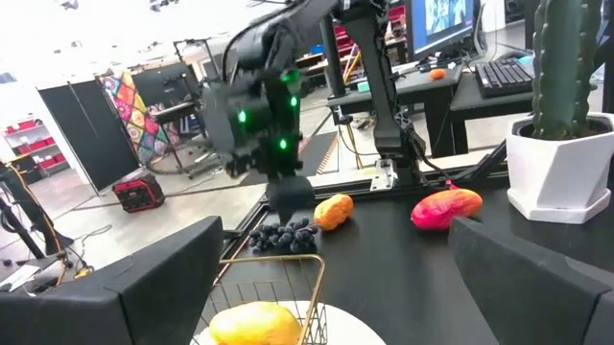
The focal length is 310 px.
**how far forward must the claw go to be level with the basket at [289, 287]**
Approximately 328 mm.

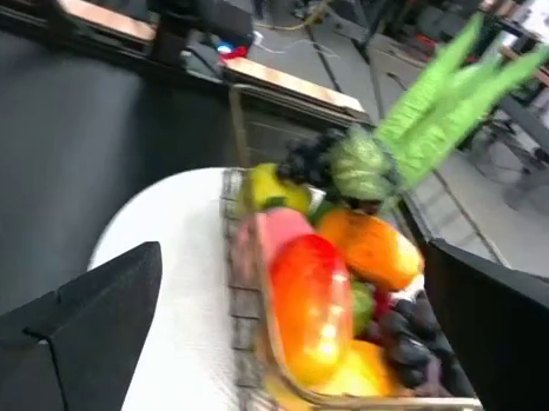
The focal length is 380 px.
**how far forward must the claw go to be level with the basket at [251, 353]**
Approximately 141 mm.

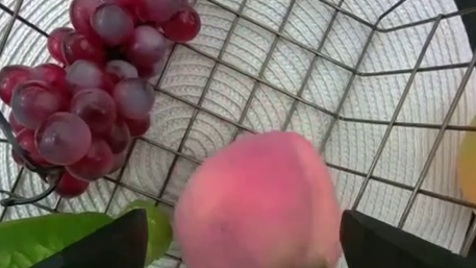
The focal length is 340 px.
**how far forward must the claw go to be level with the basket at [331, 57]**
Approximately 113 mm.

